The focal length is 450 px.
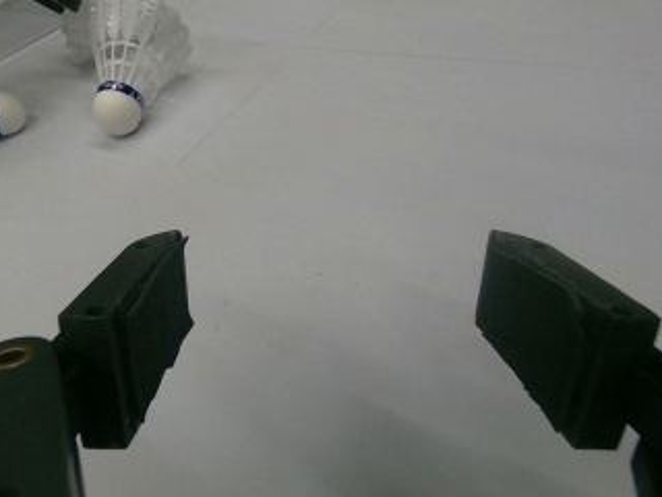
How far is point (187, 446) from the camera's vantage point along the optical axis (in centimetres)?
12.6

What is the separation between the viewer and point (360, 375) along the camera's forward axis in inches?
5.39

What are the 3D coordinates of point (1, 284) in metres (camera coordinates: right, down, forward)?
(-0.137, 0.015, 0.175)

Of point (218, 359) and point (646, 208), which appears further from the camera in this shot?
point (646, 208)

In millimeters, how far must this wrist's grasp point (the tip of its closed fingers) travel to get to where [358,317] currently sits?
43

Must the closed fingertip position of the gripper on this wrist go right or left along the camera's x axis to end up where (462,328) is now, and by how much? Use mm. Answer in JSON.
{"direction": "right", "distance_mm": 41}

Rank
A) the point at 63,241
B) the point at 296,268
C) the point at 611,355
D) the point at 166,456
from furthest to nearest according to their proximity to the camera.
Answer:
the point at 63,241
the point at 296,268
the point at 166,456
the point at 611,355

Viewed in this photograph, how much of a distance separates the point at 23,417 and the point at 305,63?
270 millimetres

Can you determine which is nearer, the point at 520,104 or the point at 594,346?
the point at 594,346

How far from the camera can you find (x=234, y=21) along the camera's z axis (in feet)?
1.134

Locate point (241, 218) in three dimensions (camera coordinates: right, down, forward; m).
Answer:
(-0.039, -0.013, 0.189)

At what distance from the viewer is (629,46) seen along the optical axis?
0.258 m

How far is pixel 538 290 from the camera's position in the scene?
3.21 inches

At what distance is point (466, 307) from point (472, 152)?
3.38 inches

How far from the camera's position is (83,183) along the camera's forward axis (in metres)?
0.219

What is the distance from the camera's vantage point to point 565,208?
0.583 ft

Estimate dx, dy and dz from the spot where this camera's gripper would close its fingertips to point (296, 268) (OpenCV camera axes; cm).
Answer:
(-1.3, 0.1, 5.6)

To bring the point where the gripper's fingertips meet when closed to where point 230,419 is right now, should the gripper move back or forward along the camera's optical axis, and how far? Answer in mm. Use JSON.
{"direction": "forward", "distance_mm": 18}

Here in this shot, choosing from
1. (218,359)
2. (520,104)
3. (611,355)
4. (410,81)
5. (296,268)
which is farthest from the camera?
(410,81)

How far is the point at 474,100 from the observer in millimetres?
235

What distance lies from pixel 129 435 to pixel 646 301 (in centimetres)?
15.2

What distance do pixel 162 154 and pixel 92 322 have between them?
18.4cm

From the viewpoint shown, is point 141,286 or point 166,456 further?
point 166,456

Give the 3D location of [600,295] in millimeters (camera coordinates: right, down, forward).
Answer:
(42, 7, 74)

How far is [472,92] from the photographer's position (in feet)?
0.789

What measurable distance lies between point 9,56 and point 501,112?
381mm

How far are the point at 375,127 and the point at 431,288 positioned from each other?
0.102 metres
